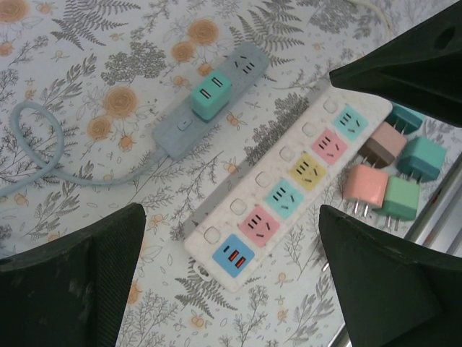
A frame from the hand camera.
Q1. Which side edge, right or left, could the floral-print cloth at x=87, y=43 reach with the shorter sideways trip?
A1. left

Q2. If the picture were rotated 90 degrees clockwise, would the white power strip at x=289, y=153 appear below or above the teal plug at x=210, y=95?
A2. below

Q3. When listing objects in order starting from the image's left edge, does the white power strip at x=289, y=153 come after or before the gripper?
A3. after

